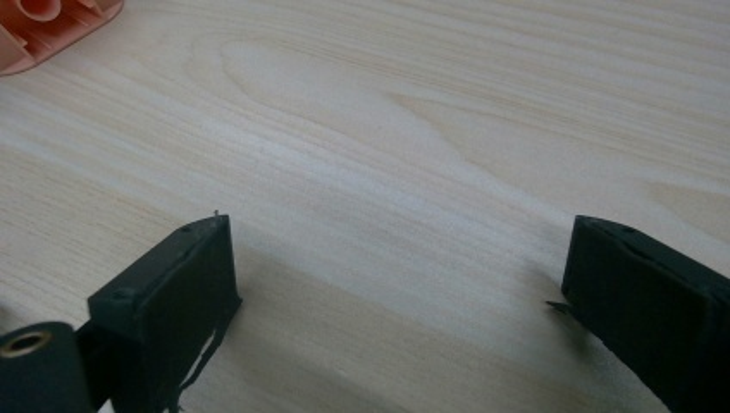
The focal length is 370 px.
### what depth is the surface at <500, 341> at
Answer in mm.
about 93 mm

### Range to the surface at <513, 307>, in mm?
about 97 mm

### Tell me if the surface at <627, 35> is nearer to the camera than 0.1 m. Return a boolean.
false

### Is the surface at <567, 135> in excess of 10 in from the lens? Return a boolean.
false

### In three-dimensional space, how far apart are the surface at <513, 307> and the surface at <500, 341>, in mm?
about 10 mm

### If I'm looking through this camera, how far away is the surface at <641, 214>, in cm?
about 11.0 cm

